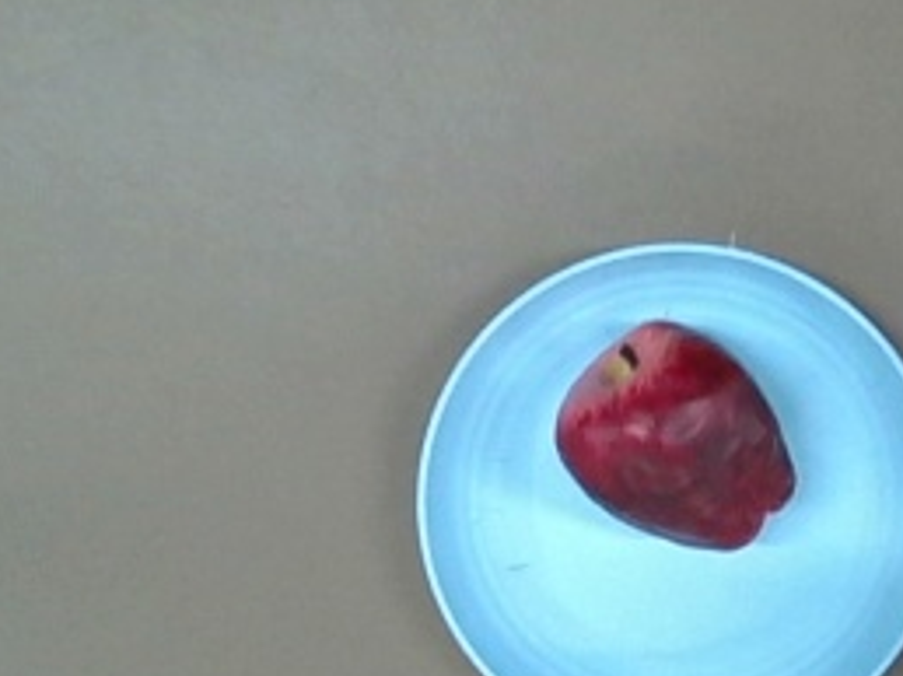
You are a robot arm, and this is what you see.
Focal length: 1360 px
Prompt: Which of the apple or the blue plate seen at (x=659, y=649) would throw a shadow covering more area if both stood equally far from a single light?
Response: the blue plate

Prompt: If one were laid flat on top of the other, which could end up completely hidden from above, the blue plate seen at (x=659, y=649) or the apple?
Response: the apple

